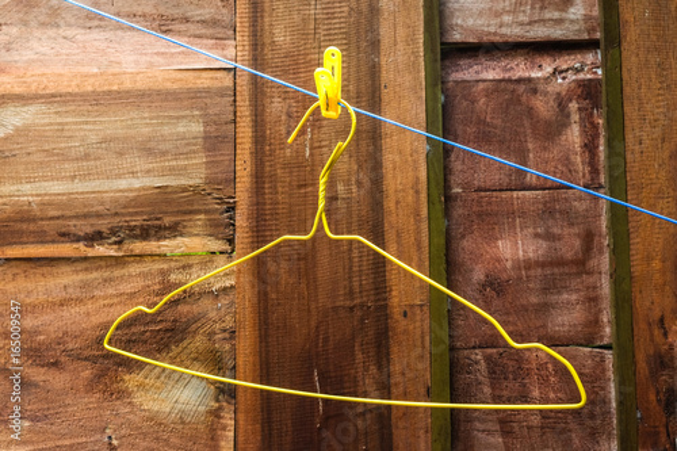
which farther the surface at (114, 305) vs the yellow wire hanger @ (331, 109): the surface at (114, 305)
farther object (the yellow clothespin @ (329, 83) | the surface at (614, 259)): the surface at (614, 259)
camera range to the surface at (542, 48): 75.5 cm
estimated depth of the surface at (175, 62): 76.0 cm
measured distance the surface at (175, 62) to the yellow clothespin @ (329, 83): 28.7 cm
